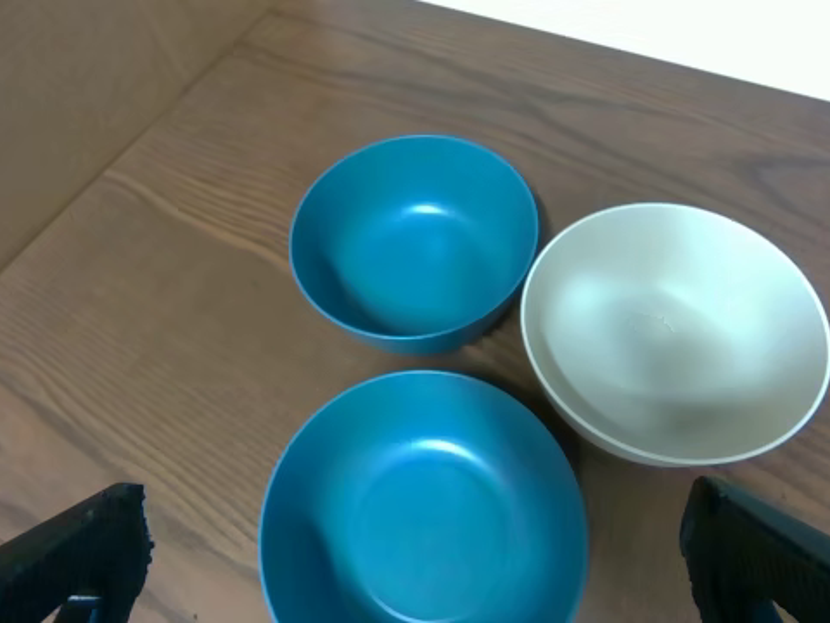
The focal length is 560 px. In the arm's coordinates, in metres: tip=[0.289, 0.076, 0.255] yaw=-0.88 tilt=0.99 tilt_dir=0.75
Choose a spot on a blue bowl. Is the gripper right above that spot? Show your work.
Blue bowl: at (424, 528)
Where the gripper would land: (445, 601)
Error right in the picture: about -0.012 m
Error up in the picture: about 0.040 m
Picture right, in the arm's axes = (cos(yaw), sin(yaw)) = (cos(-0.88), sin(-0.88)) = (0.637, -0.771)
Picture up, in the arm's axes = (-sin(yaw), cos(yaw)) = (0.771, 0.637)
Move = error right * picture right + error up * picture up = -0.012 * (0.637, -0.771) + 0.040 * (0.771, 0.637) = (0.023, 0.035) m
Goal = tip + move = (0.289, 0.076) + (0.023, 0.035) = (0.312, 0.111) m
Length of the move = sqrt(0.023^2 + 0.035^2) = 0.042 m
Lined up (within 0.02 m)? 0.042 >= 0.02, so no
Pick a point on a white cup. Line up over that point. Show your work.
White cup: at (678, 340)
Where the gripper would land: (445, 601)
Error right in the picture: about 0.164 m
Error up in the picture: about 0.159 m
Picture right, in the arm's axes = (cos(yaw), sin(yaw)) = (cos(-0.88), sin(-0.88)) = (0.637, -0.771)
Picture up, in the arm's axes = (-sin(yaw), cos(yaw)) = (0.771, 0.637)
Move = error right * picture right + error up * picture up = 0.164 * (0.637, -0.771) + 0.159 * (0.771, 0.637) = (0.227, -0.025) m
Goal = tip + move = (0.289, 0.076) + (0.227, -0.025) = (0.516, 0.051) m
Length of the move = sqrt(0.227^2 + (-0.025)^2) = 0.228 m
Lined up before the move (within 0.02 m)? 0.228 >= 0.02, so no
